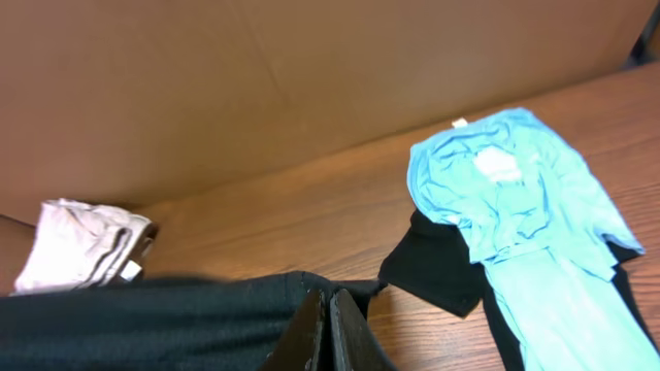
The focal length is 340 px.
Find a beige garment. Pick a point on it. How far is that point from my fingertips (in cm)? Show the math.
Where the fingertips would meet: pixel (326, 306), depth: about 9.5 cm
Beige garment: pixel (77, 247), depth: about 75.6 cm
Ahead = object depth - fingertip depth = 75.6 - 9.5 = 66.1 cm
Right of the fingertips: about -56.9 cm
Down from the fingertips: about 11.1 cm
Total distance = sqrt(ahead^2 + right^2 + down^2) = sqrt(66.1^2 + (-56.9)^2 + 11.1^2) = 87.9 cm
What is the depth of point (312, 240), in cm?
66.2
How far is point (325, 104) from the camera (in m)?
0.66
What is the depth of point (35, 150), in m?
0.67
